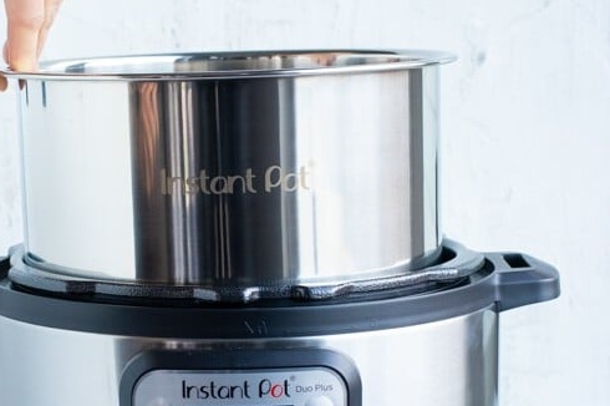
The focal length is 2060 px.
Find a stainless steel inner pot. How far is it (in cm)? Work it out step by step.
Position in the image: (230, 166)
Endpoints: (25, 169), (436, 162)
Apparent span = √((436 - 25)² + (169 - 162)²) = 411 px
Real span ≈ 20.0 cm
Distance = focal length × real span / apparent span = 2060 × 20.0 / 411 = 100.2 cm
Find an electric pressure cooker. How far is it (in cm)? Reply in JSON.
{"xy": [238, 395], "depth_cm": 99.1}
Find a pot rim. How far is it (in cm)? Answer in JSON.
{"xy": [230, 66], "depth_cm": 126.4}
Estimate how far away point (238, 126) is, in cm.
98.7
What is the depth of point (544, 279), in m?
1.076
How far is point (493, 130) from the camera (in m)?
1.425
